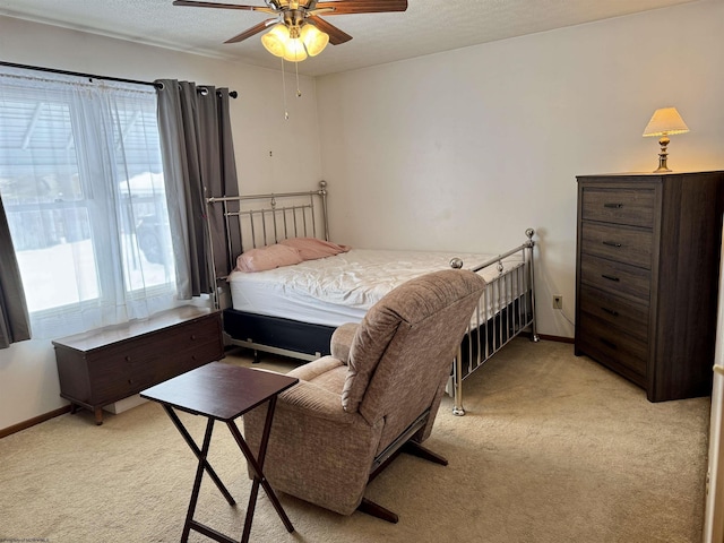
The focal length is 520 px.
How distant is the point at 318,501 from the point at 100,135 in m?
2.65

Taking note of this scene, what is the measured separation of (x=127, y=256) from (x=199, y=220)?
0.64 meters

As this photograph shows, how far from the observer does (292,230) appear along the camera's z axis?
491cm

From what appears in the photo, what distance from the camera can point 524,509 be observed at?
7.02 feet

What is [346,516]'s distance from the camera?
7.06 ft

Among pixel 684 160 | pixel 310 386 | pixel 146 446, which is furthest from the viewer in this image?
pixel 684 160

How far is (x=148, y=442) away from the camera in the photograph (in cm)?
290

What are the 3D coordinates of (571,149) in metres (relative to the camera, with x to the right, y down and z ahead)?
(1.56, -0.91, 3.88)

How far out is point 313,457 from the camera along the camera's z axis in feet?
6.77

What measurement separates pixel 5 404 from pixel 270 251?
2.04 meters

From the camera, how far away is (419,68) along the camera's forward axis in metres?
4.43

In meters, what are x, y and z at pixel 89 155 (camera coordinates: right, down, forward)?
(-1.72, -0.73, 3.30)

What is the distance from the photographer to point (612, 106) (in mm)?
3678

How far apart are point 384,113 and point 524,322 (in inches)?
87.1

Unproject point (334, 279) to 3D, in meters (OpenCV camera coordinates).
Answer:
(-0.19, 0.06, 3.61)

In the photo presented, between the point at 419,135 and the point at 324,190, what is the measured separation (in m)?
1.15

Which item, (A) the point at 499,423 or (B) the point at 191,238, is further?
(B) the point at 191,238

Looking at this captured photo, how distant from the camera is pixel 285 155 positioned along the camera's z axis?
15.8ft

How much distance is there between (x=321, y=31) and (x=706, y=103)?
8.50 ft

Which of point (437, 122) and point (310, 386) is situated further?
point (437, 122)

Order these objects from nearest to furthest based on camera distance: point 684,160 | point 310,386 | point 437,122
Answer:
point 310,386 < point 684,160 < point 437,122

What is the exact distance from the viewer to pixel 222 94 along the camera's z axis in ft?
13.5

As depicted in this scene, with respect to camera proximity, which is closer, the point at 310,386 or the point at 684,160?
the point at 310,386
